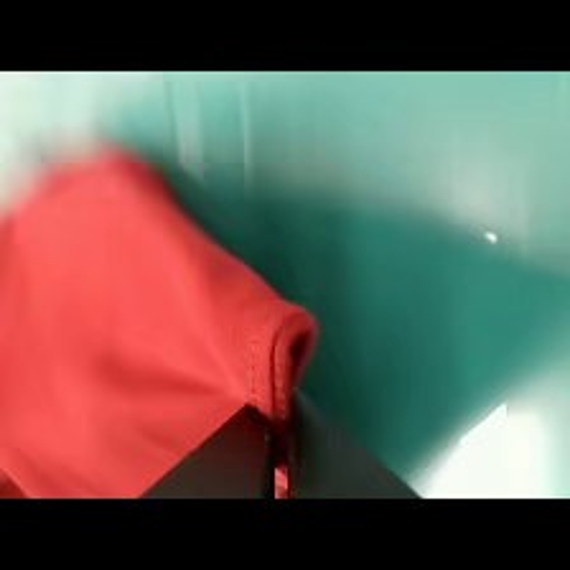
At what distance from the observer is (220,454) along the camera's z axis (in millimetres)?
121

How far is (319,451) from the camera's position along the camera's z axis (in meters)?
0.122

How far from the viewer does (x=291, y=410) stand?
14.5cm

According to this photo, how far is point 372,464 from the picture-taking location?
11.6 centimetres

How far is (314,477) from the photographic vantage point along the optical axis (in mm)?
113

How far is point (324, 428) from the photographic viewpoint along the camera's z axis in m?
0.135

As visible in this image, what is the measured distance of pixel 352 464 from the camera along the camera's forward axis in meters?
0.115

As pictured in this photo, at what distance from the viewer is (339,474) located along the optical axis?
11.1 cm

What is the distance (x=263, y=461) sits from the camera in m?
0.120
